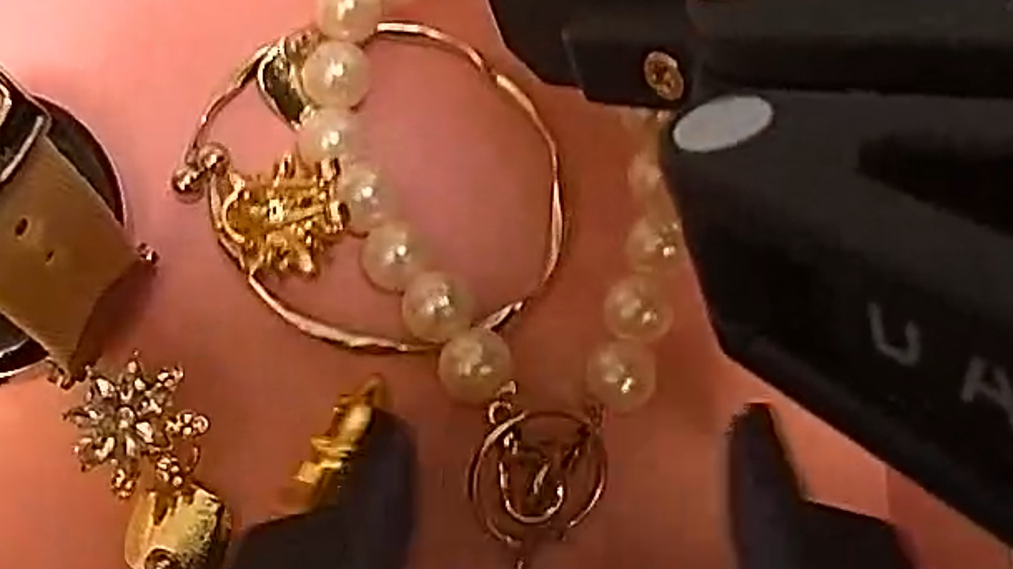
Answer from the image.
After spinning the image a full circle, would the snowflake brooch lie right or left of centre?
left
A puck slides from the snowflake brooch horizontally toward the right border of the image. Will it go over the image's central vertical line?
yes
